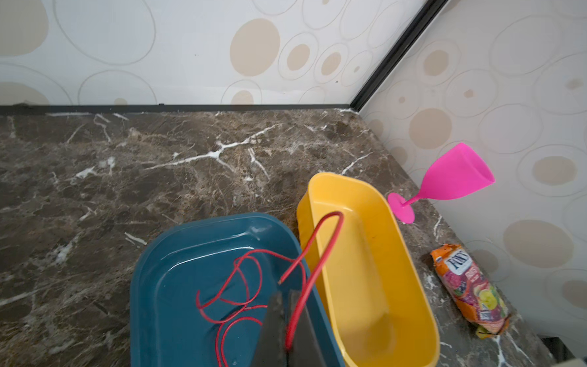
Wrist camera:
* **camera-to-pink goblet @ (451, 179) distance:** 41.1 centimeters
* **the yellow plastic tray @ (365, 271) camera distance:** 36.6 centimeters
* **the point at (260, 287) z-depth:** 27.4 centimeters
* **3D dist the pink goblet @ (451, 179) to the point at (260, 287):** 37.5 centimeters
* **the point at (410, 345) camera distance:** 29.7 centimeters
